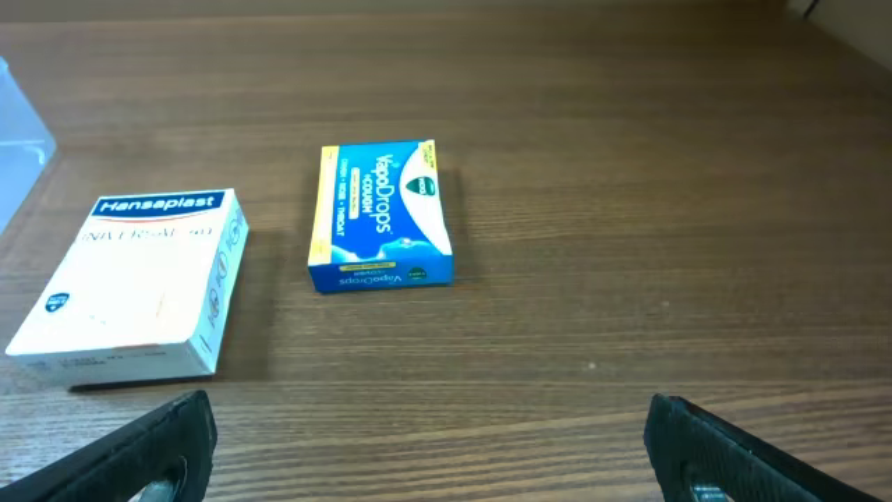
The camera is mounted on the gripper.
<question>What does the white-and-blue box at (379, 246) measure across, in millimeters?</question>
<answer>It measures about 75 millimeters.</answer>
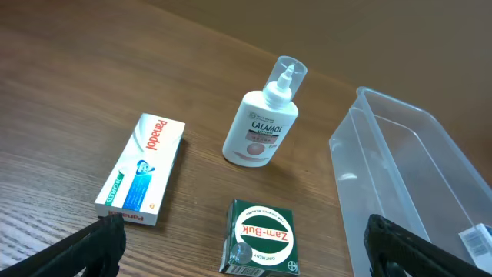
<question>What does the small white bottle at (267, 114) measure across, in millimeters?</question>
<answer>It measures about 60 millimeters.</answer>
